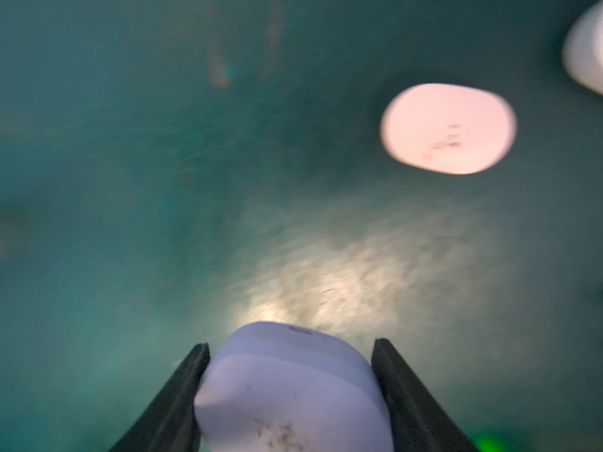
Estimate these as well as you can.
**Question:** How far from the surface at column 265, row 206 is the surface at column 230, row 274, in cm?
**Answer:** 6.7 cm

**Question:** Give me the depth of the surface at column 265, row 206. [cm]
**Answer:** 19.8 cm

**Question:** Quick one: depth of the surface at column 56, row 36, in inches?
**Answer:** 8.1 in

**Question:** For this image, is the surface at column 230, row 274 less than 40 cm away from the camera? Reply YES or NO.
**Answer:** YES

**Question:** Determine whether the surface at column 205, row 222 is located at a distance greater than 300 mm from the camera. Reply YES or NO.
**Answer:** NO

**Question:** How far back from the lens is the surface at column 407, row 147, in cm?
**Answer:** 14.4 cm

